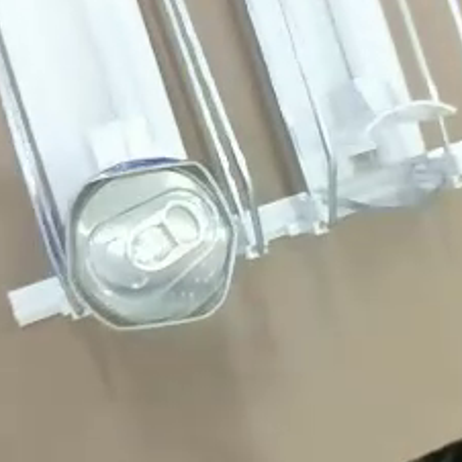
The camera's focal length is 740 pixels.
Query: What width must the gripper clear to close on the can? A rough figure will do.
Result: 5 cm.
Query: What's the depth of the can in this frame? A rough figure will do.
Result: 21 cm.
